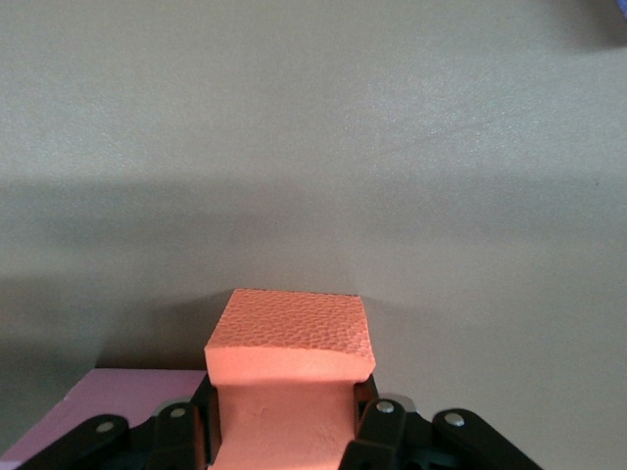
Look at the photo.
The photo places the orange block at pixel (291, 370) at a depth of 130 mm.
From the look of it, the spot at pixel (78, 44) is 162 mm from the camera.
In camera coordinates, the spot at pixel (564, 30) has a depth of 168 mm.
